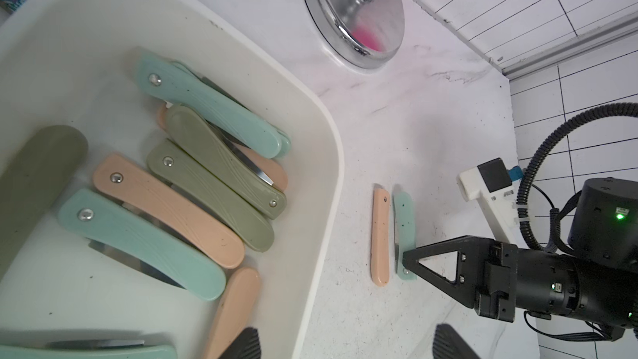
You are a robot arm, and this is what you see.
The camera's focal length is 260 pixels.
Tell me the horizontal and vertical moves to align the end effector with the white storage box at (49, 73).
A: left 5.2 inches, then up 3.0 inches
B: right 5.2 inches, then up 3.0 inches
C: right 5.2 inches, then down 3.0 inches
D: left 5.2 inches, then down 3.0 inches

A

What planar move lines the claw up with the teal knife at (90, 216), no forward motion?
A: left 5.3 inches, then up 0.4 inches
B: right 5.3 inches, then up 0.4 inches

A

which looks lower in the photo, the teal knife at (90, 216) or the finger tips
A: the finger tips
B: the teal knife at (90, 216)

A

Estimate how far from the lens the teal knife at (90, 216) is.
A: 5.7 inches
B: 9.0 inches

A

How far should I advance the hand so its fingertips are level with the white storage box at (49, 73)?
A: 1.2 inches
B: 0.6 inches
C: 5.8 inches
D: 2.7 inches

D

